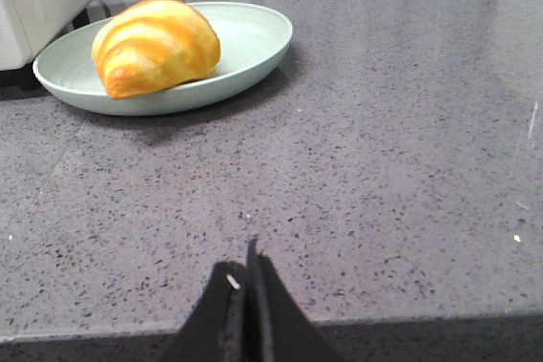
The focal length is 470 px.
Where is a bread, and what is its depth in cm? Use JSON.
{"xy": [157, 45], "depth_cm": 27.1}
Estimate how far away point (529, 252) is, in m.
0.185
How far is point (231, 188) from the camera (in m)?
0.241
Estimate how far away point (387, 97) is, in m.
0.305
